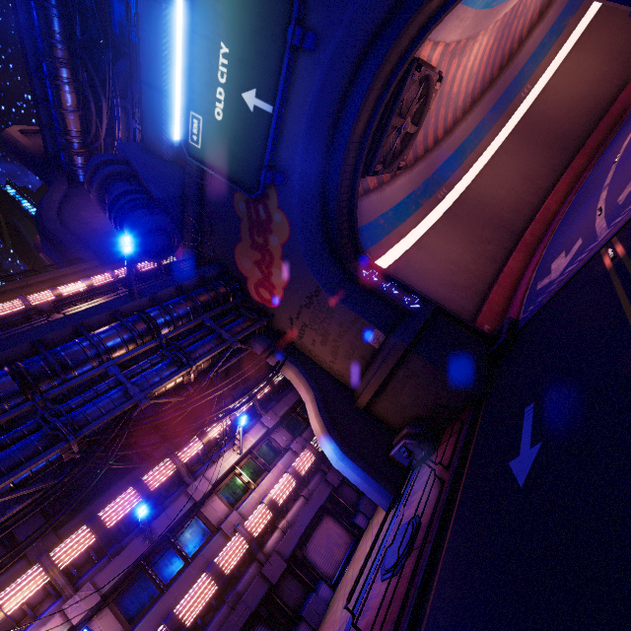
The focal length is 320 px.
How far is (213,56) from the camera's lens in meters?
13.4

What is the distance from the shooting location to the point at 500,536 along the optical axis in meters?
6.52

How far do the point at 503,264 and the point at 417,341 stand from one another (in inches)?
576

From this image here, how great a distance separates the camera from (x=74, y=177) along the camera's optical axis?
3603 centimetres

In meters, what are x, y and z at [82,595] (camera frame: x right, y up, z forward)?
(-8.24, -9.91, 11.15)

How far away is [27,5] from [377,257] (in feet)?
126

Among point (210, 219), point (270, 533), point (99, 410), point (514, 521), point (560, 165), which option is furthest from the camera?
point (560, 165)

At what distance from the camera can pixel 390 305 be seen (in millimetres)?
16984

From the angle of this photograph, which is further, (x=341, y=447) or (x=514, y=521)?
(x=341, y=447)

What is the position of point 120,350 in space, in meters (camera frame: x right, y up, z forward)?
(-8.74, -1.57, 14.16)

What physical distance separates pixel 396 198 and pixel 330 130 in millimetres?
10522

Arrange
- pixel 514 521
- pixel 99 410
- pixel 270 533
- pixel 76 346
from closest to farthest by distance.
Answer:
pixel 514 521 < pixel 99 410 < pixel 76 346 < pixel 270 533

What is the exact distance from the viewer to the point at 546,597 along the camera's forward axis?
4.68 m

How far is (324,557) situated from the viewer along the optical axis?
14.8 meters

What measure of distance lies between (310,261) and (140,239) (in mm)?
8753

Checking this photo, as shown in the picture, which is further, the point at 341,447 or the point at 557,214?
the point at 557,214

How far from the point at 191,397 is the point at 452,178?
2828 cm

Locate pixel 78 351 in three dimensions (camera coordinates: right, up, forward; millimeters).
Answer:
(-9776, -1484, 13008)

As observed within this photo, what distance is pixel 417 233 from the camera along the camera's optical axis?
2553 centimetres

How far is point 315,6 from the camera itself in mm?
11109

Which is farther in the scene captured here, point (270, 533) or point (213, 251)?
point (213, 251)

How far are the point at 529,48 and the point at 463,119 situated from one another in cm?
1146

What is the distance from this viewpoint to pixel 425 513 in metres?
10.3
